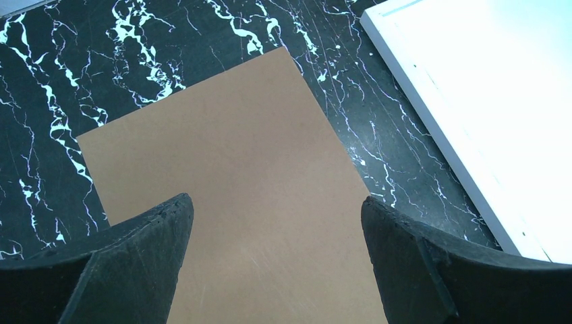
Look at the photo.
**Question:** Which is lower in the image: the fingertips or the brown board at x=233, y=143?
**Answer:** the fingertips

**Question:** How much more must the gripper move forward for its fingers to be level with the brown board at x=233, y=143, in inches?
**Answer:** 7.2 inches

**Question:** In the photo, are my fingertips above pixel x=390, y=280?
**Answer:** yes

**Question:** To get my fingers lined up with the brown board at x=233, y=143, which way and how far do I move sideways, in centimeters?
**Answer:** 6.0 centimeters left

